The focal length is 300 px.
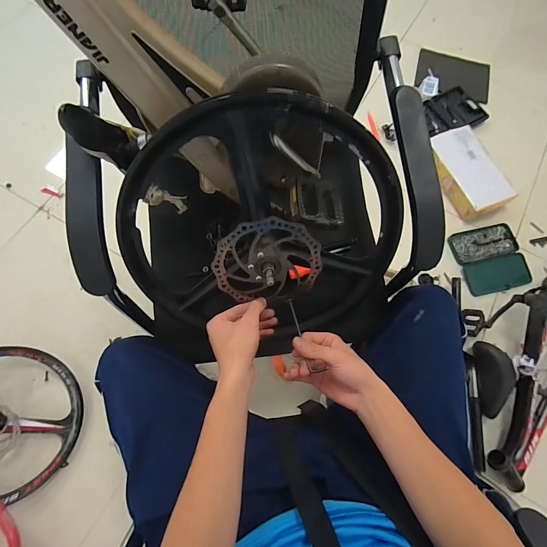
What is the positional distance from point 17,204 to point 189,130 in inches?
46.72

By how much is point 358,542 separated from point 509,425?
84.2cm

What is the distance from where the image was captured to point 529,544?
0.35 metres

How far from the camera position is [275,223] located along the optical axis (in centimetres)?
38.6

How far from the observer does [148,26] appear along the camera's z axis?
12.53 inches

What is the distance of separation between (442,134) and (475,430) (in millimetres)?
1109

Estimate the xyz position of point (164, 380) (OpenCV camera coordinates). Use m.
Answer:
(-0.170, 0.168, 0.475)

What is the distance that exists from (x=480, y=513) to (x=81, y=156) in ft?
2.18

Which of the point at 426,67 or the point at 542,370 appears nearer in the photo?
the point at 542,370

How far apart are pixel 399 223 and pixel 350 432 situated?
33.7 centimetres

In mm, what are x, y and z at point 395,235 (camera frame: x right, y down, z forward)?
(187, -58, 463)

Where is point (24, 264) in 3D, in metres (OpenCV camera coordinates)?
(-0.818, -0.030, 0.996)

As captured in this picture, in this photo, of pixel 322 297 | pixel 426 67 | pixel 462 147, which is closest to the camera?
pixel 322 297

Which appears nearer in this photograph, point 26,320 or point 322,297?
point 322,297

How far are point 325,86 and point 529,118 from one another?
1.54 m

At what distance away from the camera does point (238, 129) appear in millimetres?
358

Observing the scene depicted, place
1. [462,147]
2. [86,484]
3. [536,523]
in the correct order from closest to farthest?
[536,523] < [86,484] < [462,147]

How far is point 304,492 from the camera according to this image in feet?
1.28

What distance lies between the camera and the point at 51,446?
2.903 ft

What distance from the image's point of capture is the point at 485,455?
91.1 centimetres

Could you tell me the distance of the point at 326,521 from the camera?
0.34m

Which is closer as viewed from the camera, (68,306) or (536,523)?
(536,523)

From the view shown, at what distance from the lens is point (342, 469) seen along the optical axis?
0.44 metres
